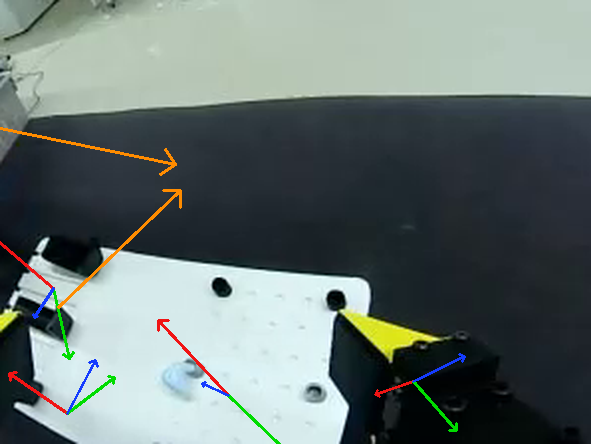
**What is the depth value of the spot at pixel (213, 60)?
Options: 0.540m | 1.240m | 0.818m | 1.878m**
1.878m

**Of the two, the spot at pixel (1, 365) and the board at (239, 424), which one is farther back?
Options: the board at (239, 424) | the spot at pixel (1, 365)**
the board at (239, 424)

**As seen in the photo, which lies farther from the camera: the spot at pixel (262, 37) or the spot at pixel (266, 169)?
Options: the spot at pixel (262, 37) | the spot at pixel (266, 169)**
the spot at pixel (262, 37)

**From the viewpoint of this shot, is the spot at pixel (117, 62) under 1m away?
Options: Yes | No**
No

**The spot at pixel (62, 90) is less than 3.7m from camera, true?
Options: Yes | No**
Yes

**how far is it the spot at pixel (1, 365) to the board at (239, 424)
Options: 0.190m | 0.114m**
0.190m

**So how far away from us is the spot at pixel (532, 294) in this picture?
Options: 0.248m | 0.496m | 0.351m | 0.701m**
0.248m

